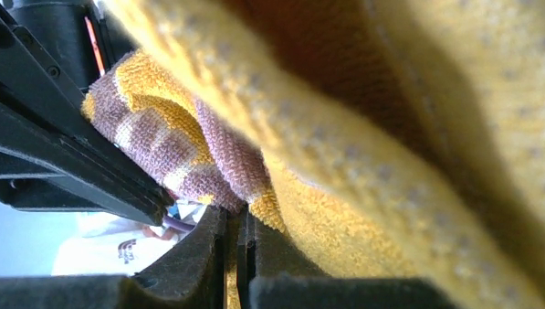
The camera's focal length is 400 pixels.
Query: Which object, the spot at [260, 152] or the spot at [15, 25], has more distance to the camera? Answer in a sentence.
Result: Comparing the spot at [15, 25] and the spot at [260, 152], the more distant object is the spot at [15, 25].
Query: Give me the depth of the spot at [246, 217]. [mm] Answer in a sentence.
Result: From where the picture was taken, the spot at [246, 217] is about 116 mm away.
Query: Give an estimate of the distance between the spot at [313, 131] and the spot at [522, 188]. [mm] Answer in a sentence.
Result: The 3D distance between the spot at [313, 131] and the spot at [522, 188] comes to 32 mm.
